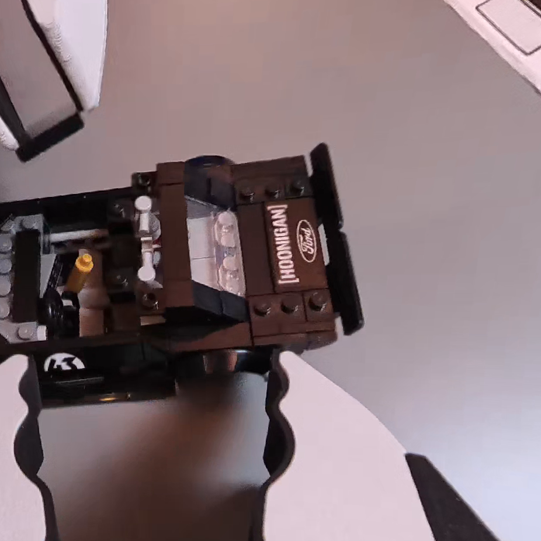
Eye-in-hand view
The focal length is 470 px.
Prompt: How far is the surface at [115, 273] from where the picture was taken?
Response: About 14.5 centimeters.

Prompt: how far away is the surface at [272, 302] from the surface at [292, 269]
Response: About 1.3 centimeters.

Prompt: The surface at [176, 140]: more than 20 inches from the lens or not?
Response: No.

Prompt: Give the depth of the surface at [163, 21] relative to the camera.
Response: About 24.1 centimeters.

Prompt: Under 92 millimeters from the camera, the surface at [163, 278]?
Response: No.

